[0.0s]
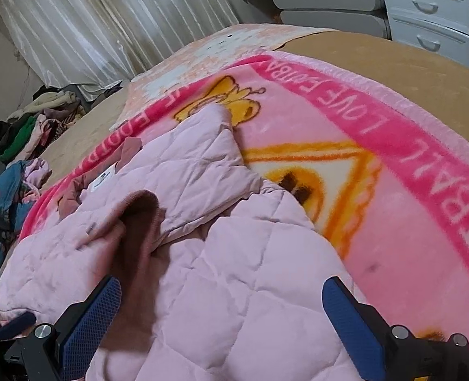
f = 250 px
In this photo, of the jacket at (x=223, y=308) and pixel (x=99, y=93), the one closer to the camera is the jacket at (x=223, y=308).
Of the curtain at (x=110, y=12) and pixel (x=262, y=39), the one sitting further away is the curtain at (x=110, y=12).
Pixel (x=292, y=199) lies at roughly 23.1 centimeters from the camera.
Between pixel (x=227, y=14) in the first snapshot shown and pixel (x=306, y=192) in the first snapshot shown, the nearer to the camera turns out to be pixel (x=306, y=192) in the first snapshot shown.
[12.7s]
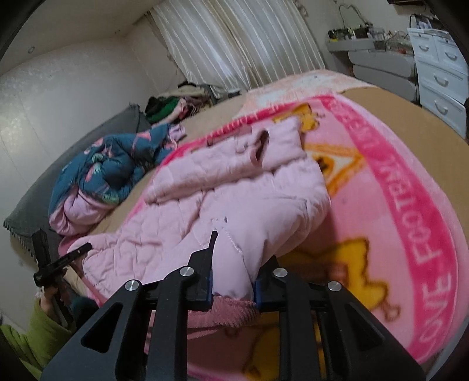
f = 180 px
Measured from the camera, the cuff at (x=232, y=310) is 6.9 centimeters away.
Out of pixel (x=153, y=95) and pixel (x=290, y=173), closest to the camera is pixel (x=290, y=173).
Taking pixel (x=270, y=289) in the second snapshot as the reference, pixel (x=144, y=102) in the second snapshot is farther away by 230.4 centimeters.
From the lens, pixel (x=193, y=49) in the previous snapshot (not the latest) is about 122.1 centimeters away.
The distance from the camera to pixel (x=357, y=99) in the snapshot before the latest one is 31.9 centimeters.
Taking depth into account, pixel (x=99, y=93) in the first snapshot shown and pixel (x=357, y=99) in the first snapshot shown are 259.9 centimeters apart.
